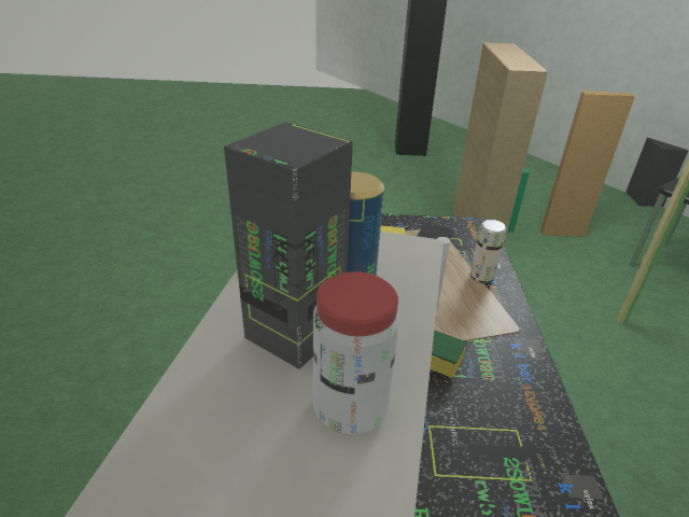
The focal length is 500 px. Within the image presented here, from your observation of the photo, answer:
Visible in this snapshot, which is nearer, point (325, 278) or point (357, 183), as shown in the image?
point (325, 278)

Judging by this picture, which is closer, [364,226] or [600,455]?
[364,226]

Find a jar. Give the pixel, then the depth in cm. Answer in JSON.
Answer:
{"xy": [354, 351], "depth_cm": 33.6}

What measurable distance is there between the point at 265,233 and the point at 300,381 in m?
0.140

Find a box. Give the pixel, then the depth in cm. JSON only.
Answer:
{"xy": [287, 231], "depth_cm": 36.9}

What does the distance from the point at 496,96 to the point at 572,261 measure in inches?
40.33

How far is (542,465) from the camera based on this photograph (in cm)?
72.4

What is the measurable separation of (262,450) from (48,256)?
2629 mm

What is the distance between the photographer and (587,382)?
6.454 ft

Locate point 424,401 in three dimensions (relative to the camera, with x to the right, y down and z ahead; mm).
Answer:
(68, 122, 423)

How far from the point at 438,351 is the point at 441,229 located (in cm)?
47.1

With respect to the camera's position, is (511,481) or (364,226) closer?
(364,226)

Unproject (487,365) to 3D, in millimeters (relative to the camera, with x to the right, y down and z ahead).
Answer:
(255, 192, 885)

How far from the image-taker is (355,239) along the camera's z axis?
1.542ft

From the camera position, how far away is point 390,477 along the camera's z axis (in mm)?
363

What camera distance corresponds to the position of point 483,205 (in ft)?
8.027

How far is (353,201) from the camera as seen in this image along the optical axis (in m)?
0.447

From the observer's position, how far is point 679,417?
1.842 meters

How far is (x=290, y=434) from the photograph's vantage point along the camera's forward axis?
1.283 ft

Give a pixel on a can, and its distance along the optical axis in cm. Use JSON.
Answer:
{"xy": [488, 251], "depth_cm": 103.3}
